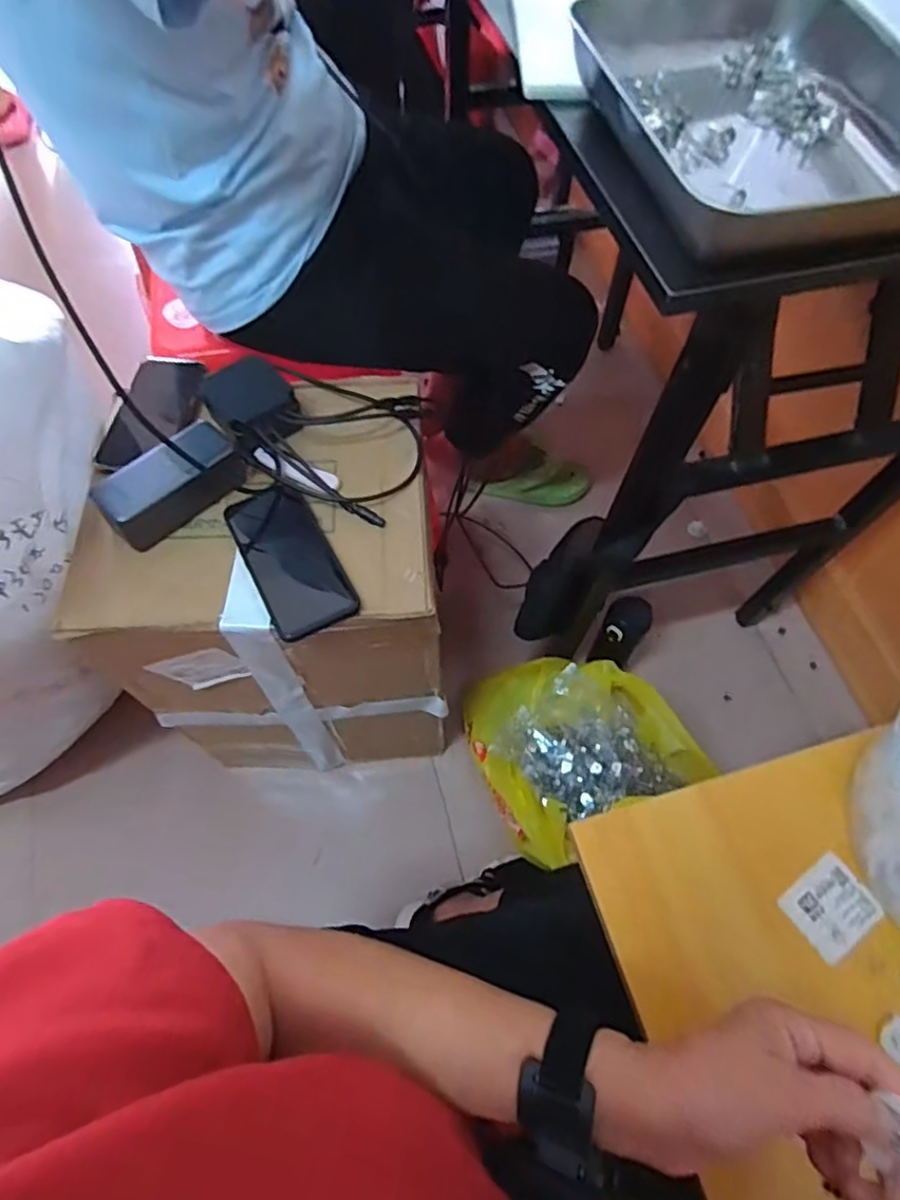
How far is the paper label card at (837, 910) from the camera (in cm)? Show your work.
Edges: (799, 876), (860, 943)
True span ≈ 6.3 cm
Span in pixels = √((860 - 799)² + (943 - 876)²) = 91 px
Focal length ≈ 630 px
Distance = focal length × true span / span in pixels = 630 × 6.3 / 91 = 43.6 cm
